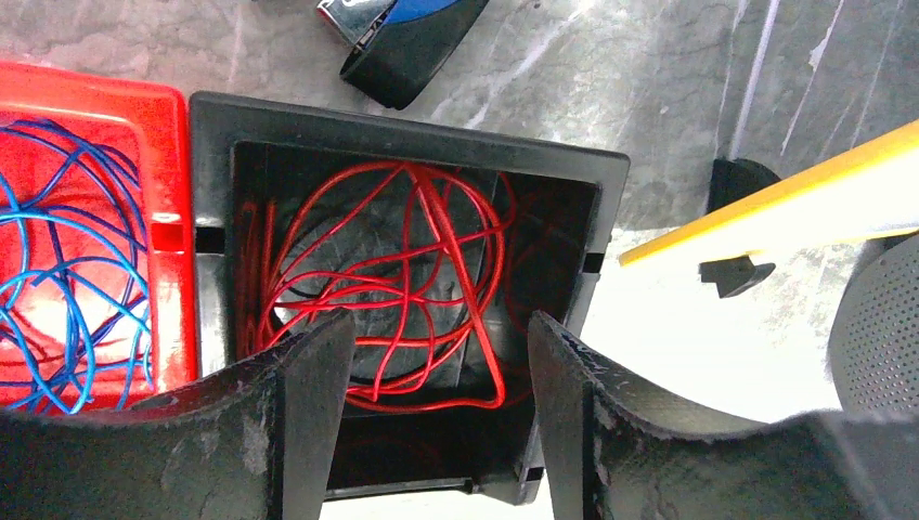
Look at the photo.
<question>To avoid a collision with the black perforated plastic spool @ x=876, y=327, should the gripper sidestep left or right?</question>
<answer>left</answer>
<question>Tell me whether the black perforated plastic spool @ x=876, y=327 needs to go down or up in the image to reach the black bin @ x=454, y=452.</question>
<answer>down</answer>
<question>Is advancing the gripper 5 inches enough to take its fingertips past the black perforated plastic spool @ x=876, y=327?</question>
<answer>yep</answer>
<question>The black perforated plastic spool @ x=876, y=327 is the target. Which way does the black bin @ x=454, y=452 have to move in the image to reach it, right or left?</question>
<answer>right</answer>
